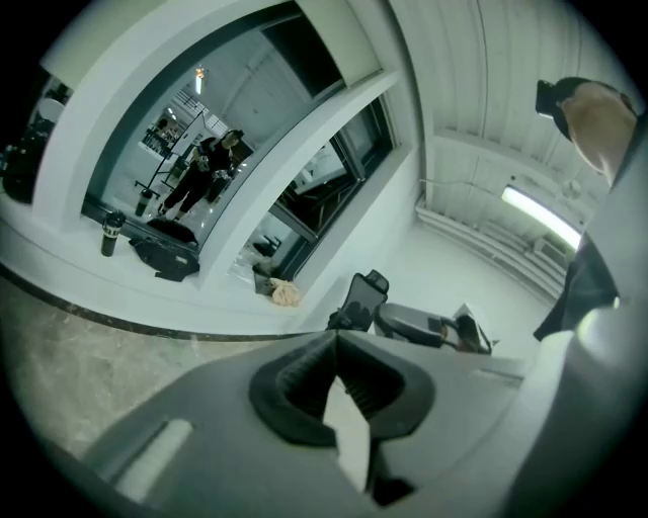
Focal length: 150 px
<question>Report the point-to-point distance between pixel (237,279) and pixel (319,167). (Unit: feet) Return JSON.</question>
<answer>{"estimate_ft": 13.1}</answer>
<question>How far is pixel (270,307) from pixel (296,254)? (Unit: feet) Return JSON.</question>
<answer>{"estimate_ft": 1.9}</answer>
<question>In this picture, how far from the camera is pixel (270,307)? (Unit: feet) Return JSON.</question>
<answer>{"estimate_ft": 3.5}</answer>
